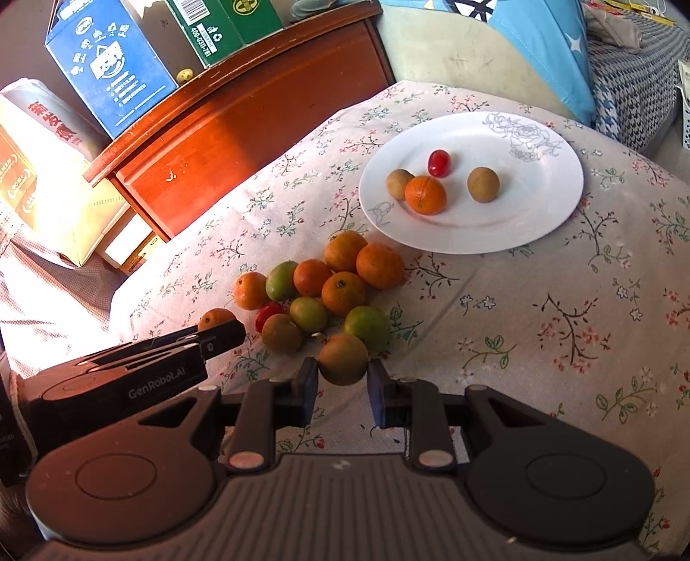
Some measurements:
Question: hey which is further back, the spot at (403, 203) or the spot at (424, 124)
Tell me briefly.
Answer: The more distant is the spot at (424, 124).

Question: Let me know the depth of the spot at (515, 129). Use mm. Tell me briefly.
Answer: Looks like 257 millimeters.

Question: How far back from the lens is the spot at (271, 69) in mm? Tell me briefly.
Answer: 359 millimeters from the camera.

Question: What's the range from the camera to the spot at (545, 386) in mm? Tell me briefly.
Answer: 146 millimeters from the camera.

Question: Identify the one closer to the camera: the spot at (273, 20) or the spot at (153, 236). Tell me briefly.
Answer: Looks like the spot at (273, 20).

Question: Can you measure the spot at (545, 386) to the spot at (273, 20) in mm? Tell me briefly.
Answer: Approximately 471 millimeters.

